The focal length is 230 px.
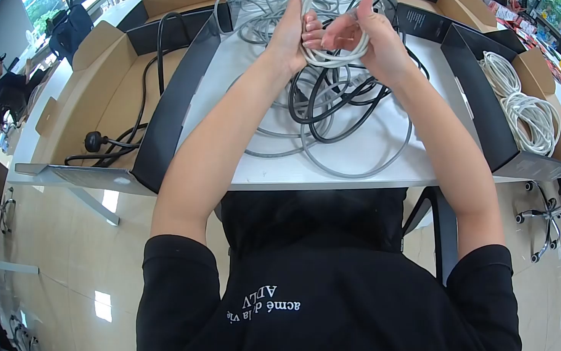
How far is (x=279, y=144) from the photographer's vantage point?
0.304 meters

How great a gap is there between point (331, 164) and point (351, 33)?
17.2cm

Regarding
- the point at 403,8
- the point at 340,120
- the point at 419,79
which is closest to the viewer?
the point at 419,79

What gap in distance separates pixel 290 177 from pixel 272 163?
0.028m

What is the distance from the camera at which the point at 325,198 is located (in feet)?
1.227

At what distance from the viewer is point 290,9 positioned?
0.240 meters

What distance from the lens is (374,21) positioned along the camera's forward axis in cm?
18.9

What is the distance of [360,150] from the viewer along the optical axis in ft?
0.960

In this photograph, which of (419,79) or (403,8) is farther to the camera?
(403,8)

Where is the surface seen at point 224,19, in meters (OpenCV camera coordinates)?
(-0.129, -0.323, 0.401)

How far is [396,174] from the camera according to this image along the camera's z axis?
0.281 meters

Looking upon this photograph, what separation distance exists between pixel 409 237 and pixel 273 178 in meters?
0.964

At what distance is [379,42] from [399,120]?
0.493ft

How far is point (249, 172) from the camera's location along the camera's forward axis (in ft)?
0.952

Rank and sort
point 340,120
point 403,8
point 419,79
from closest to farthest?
1. point 419,79
2. point 340,120
3. point 403,8

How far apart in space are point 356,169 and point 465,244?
179 mm

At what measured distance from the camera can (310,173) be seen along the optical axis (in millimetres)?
286

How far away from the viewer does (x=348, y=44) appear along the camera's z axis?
266 mm

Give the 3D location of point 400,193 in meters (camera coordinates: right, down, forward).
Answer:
(0.276, 0.041, 0.488)

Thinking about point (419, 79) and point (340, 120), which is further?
point (340, 120)

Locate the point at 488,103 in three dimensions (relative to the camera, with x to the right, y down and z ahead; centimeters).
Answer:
(39.4, -14.3, 30.1)

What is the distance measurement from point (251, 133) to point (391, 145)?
187mm
